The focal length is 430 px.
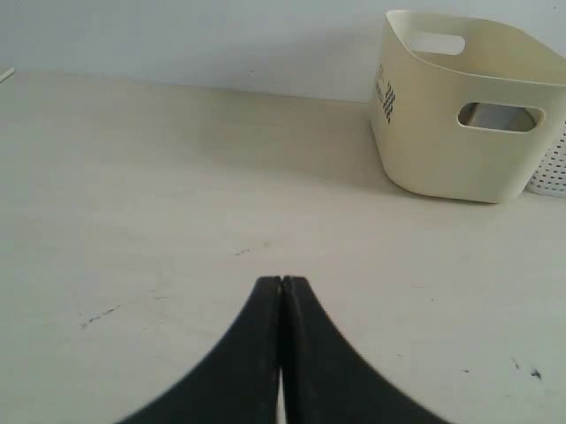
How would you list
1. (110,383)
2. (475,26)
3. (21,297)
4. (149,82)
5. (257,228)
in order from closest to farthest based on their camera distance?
1. (110,383)
2. (21,297)
3. (257,228)
4. (475,26)
5. (149,82)

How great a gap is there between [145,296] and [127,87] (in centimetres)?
40.5

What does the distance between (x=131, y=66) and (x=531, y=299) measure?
584mm

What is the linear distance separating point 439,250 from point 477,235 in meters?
0.053

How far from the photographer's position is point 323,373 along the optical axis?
0.237 ft

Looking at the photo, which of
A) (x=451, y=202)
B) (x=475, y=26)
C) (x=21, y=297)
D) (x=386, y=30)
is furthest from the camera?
(x=475, y=26)

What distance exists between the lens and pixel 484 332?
0.335m

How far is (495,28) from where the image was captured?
581 mm

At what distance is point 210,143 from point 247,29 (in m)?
0.195

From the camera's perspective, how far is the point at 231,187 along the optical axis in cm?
45.8

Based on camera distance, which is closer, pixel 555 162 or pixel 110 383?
pixel 110 383

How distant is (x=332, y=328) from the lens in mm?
89

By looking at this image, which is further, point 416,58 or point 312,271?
point 416,58

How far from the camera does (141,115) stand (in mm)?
574

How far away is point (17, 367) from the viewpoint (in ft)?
0.912

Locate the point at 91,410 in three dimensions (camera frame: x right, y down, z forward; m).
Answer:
(-0.112, 0.129, 0.260)

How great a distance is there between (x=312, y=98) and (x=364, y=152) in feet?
0.549

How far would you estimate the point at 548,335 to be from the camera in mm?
339

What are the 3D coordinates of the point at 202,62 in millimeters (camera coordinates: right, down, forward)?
(-115, -192, 644)

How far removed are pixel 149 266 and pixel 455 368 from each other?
0.244m

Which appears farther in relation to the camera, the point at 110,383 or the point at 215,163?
the point at 215,163

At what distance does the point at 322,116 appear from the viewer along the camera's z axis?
0.623 m

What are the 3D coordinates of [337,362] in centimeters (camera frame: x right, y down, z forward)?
(1.0, 3.0, 7.6)
